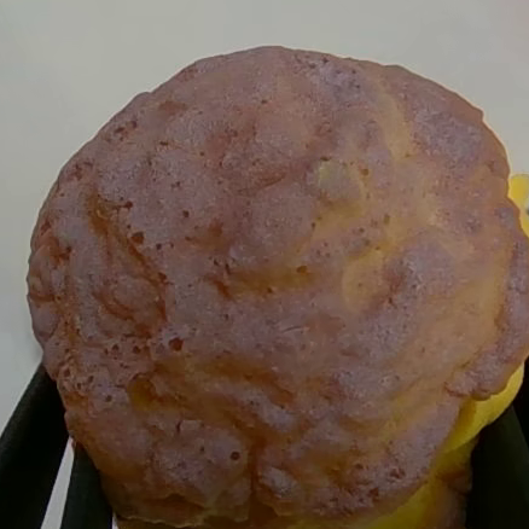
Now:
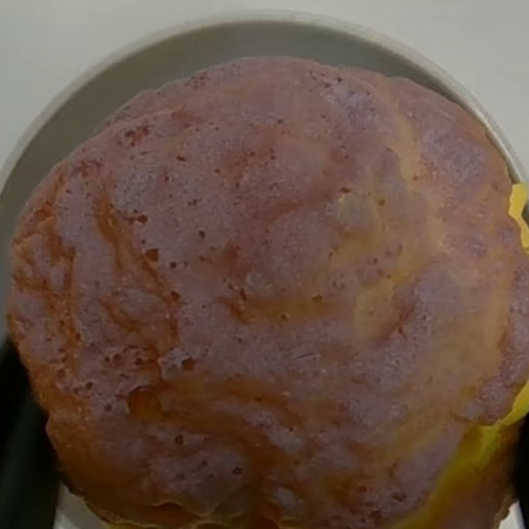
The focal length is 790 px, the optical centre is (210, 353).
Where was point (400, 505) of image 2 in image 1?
on the gripper
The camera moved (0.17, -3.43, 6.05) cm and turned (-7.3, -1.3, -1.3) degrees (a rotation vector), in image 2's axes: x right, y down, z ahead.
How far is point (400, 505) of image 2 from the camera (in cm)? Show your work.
In image 1: it moves with the camera, so can't triangulate
Depth ≈ 9.2 cm
